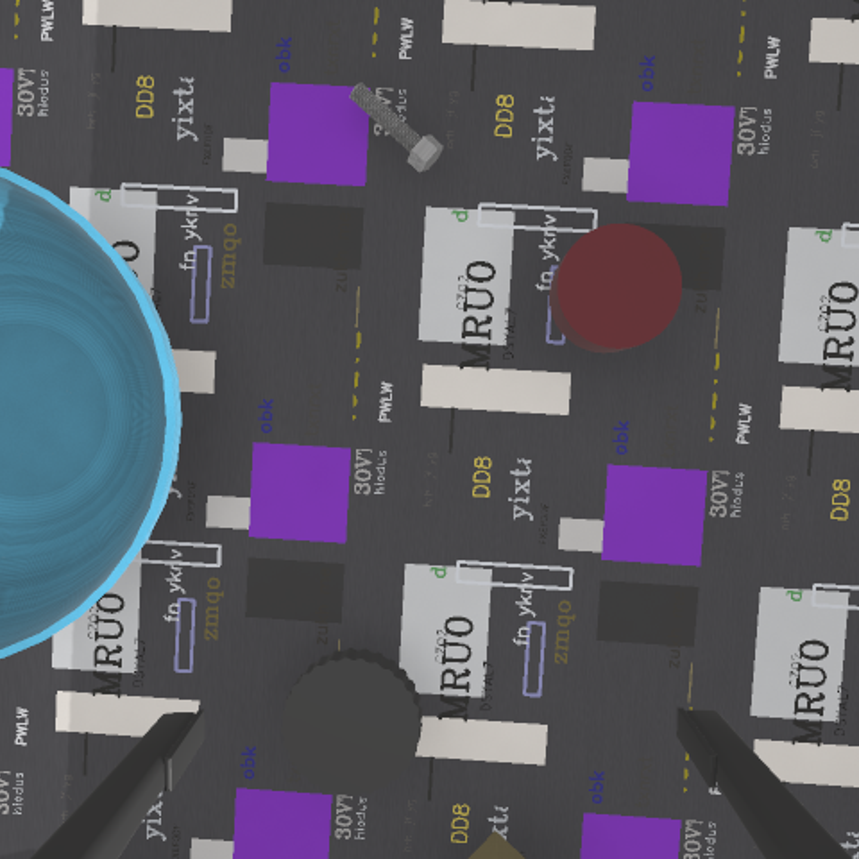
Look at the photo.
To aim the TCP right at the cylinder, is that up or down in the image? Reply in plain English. Move up in the image.
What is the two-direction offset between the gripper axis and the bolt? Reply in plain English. Slide 18 mm to the left and 159 mm up.
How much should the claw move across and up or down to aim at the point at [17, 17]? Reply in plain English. Needs 177 mm to the left and 209 mm up to point at the point at [17, 17].
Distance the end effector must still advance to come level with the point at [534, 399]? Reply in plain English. 194 mm more.
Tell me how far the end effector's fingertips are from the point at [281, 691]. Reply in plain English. Roughly 219 mm.
